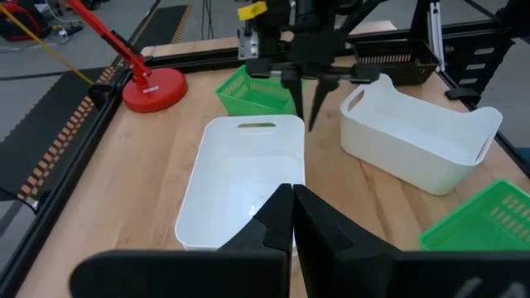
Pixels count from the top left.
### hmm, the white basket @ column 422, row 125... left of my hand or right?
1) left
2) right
2

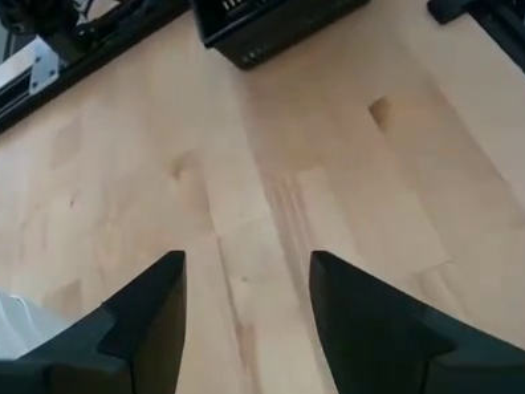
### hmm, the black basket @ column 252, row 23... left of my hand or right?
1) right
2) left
1

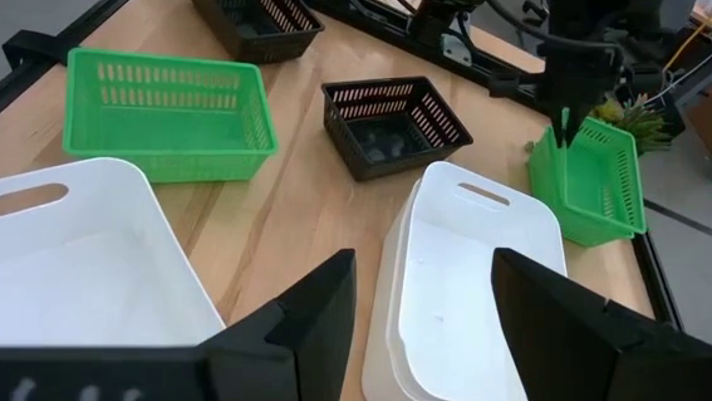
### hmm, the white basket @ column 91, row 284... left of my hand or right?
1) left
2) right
1

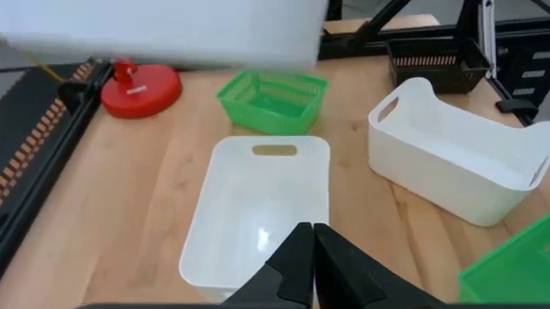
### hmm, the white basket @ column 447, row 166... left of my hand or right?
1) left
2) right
2

